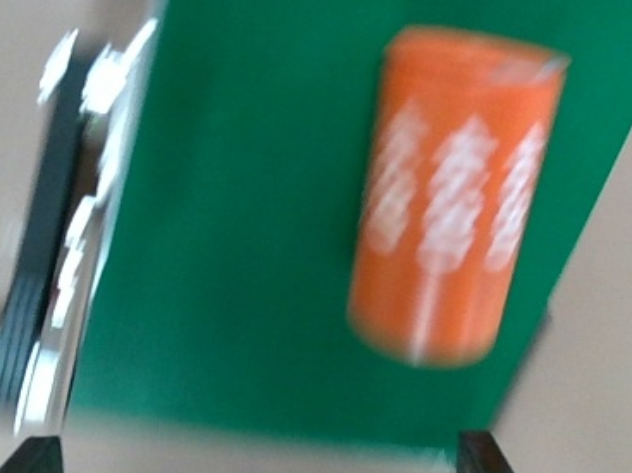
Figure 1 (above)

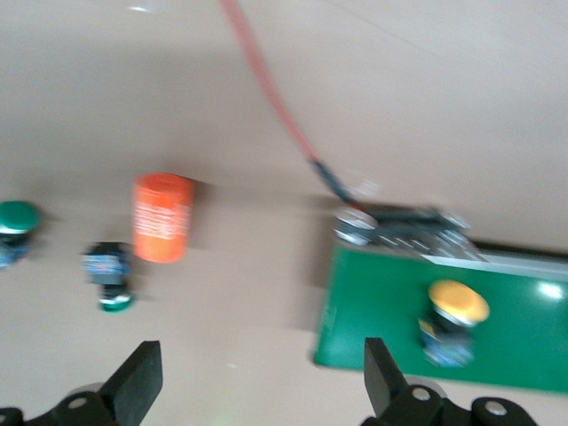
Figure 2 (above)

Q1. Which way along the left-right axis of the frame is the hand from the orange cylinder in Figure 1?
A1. left

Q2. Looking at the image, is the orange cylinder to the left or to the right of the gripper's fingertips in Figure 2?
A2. left

